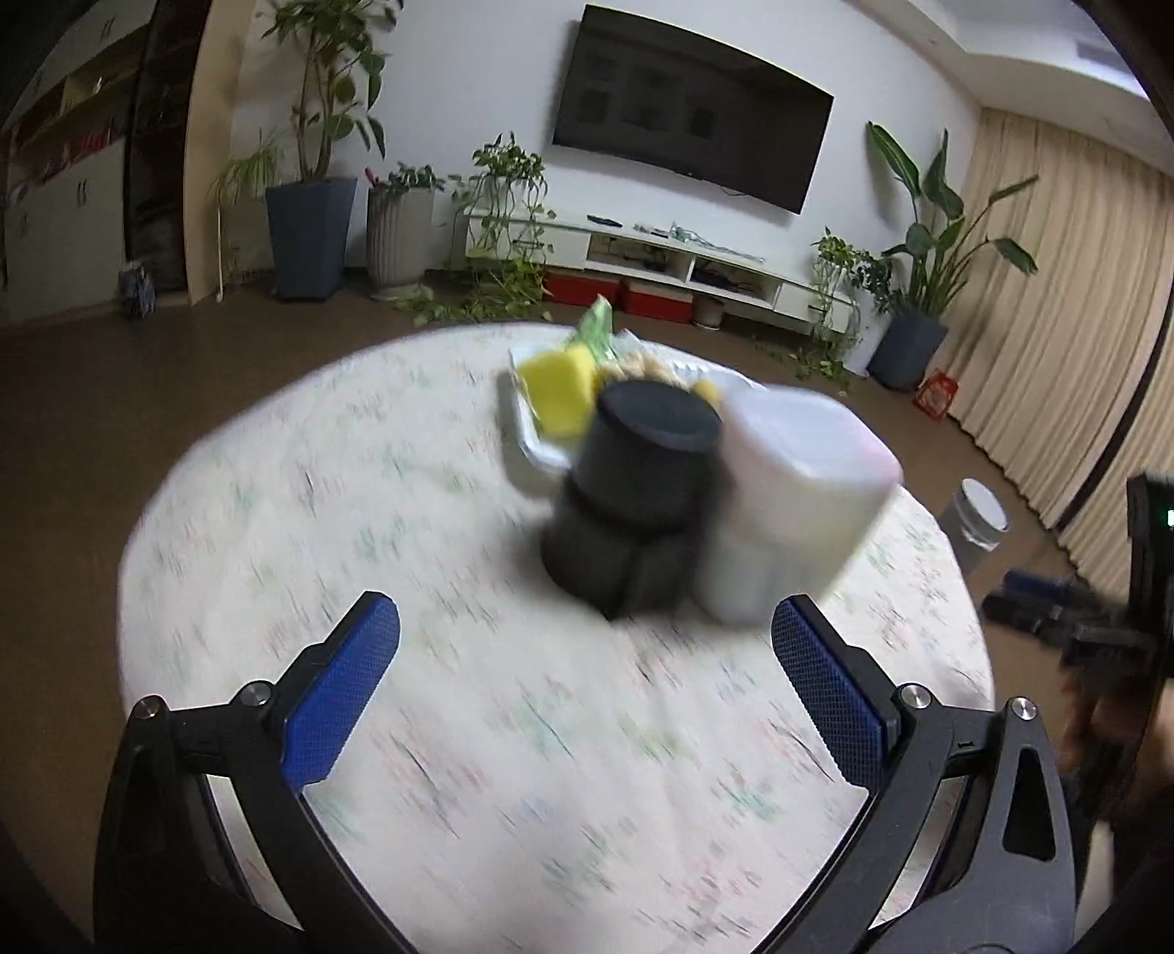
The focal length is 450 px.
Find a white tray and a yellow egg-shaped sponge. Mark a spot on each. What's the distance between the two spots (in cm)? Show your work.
White tray: at (690, 365), depth ≈ 49.2 cm
Yellow egg-shaped sponge: at (560, 379), depth ≈ 34.1 cm
Gap in the image plane ≈ 14.7 cm
Depth gap = 49.2 - 34.1 = 15.1 cm
Total distance = √(gap in the image plane² + depth gap²) = √(14.7² + 15.1²) = 21.1 cm
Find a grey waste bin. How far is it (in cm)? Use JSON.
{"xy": [963, 525], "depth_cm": 85.6}
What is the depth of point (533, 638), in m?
0.23
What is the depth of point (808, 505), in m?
0.20
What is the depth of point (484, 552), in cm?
26.9
